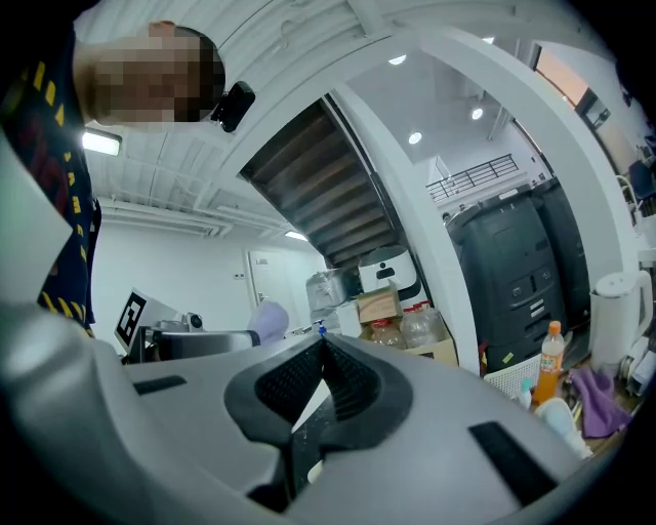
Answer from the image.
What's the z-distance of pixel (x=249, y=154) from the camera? The camera is 134.4 cm from pixel (x=249, y=154).
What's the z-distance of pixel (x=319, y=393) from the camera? The camera is 41.0 cm from pixel (x=319, y=393).
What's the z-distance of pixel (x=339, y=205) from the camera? The camera is 210.5 cm from pixel (x=339, y=205).
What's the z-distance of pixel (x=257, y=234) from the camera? The camera is 329.0 cm from pixel (x=257, y=234).
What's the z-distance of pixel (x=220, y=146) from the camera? The camera is 117.0 cm from pixel (x=220, y=146).
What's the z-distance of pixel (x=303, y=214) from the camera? The camera is 213.9 cm from pixel (x=303, y=214).
